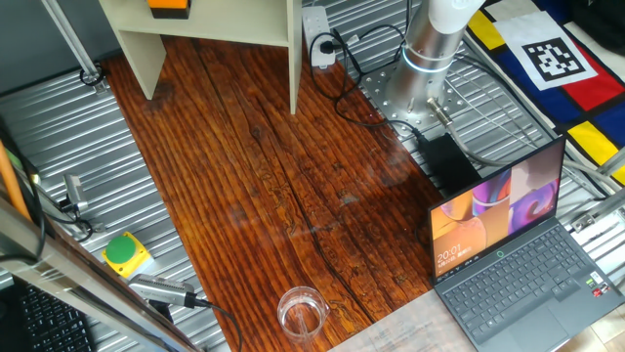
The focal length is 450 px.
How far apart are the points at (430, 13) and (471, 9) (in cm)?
8.1
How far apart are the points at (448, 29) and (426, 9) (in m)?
0.07
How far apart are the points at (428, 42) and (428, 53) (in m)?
0.03
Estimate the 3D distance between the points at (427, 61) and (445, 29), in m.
0.10
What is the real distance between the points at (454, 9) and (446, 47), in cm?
11.6
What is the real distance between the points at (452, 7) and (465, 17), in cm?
5.1
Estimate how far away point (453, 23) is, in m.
0.95
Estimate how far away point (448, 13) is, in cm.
91.8
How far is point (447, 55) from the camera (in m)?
1.04
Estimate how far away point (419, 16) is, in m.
0.99
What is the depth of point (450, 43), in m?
1.01
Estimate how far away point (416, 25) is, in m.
1.01
